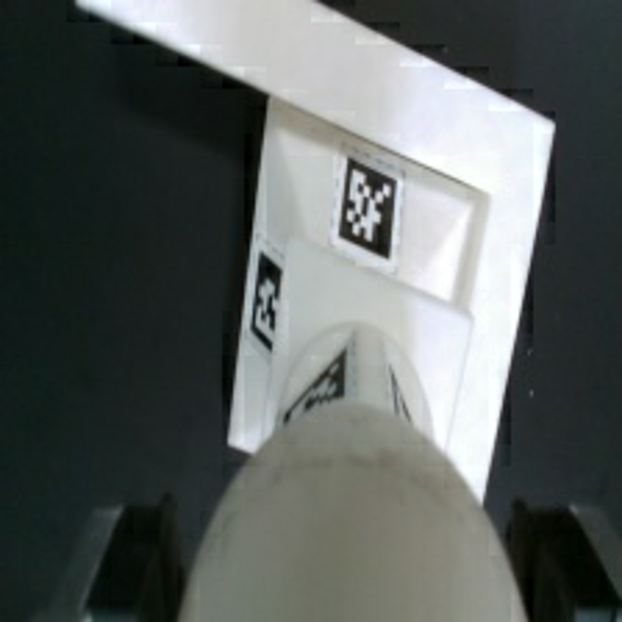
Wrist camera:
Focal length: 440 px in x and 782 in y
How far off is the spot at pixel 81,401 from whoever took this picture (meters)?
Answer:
0.195
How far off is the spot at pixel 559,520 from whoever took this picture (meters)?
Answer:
0.086
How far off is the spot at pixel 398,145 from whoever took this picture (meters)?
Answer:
0.161
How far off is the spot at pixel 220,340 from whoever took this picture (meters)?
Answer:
0.196
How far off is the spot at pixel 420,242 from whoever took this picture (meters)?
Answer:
0.174
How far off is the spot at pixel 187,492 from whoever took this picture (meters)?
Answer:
0.205
